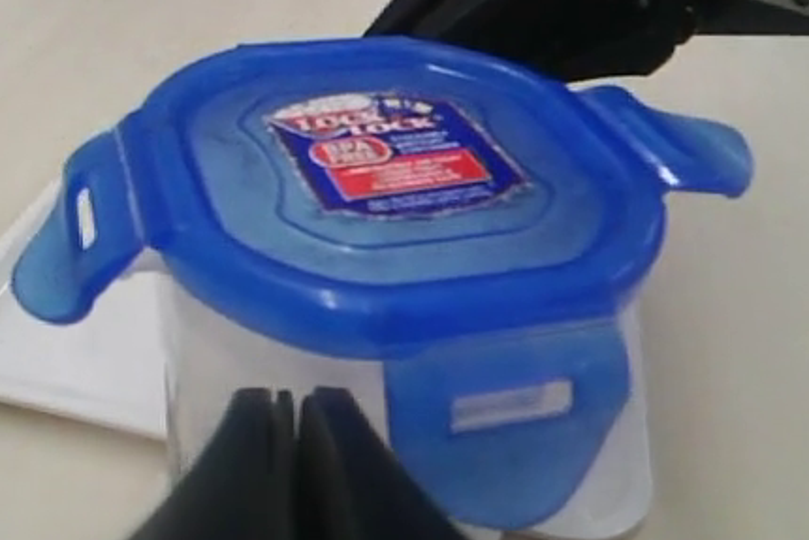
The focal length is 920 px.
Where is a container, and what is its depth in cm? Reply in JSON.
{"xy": [407, 222], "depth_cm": 13.1}
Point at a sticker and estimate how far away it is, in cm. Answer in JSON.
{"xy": [377, 153], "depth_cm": 14.6}
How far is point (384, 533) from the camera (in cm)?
8.1
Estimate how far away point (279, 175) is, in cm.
13.8
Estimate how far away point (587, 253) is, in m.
0.12
